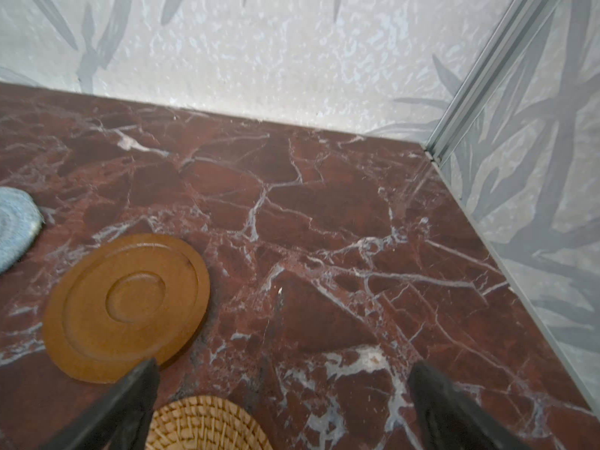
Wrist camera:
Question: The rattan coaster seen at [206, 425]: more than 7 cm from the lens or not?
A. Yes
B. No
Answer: A

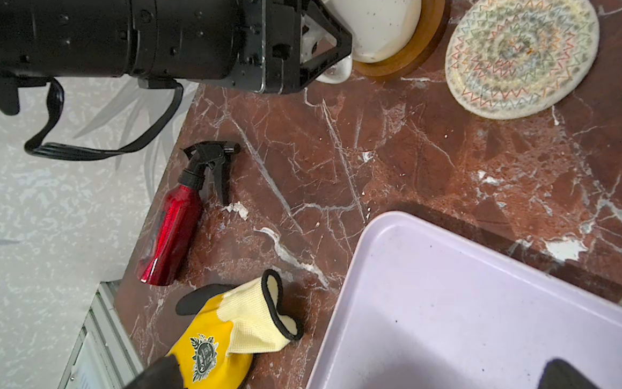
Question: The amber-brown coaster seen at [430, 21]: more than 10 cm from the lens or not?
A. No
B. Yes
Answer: B

